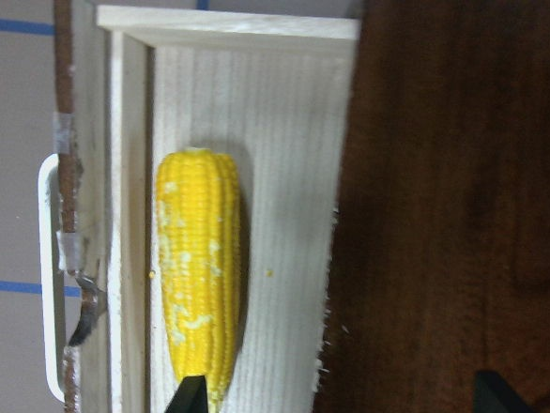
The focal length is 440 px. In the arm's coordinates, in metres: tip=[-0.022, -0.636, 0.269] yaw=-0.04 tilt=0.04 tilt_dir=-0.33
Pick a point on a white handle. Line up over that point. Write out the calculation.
White handle: pixel (47, 281)
Spot straight below the gripper: (324, 327)
Offset right in the image ≈ -0.172 m
Offset up in the image ≈ 0.011 m
Image right, in the arm's axes = (cos(yaw), sin(yaw)) = (cos(-0.04), sin(-0.04)) = (0.999, -0.040)
Image up, in the arm's axes = (-sin(yaw), cos(yaw)) = (0.040, 0.999)
Move = offset right × image right + offset up × image up = -0.172 × (0.999, -0.040) + 0.011 × (0.040, 0.999) = (-0.171, 0.018) m
New position = tip + move = (-0.022, -0.636) + (-0.171, 0.018) = (-0.193, -0.618) m
Distance to move = √((-0.171)² + 0.018²) = 0.172 m
Lined up before moving (within 0.02 m)? 0.172 ≥ 0.02, so no
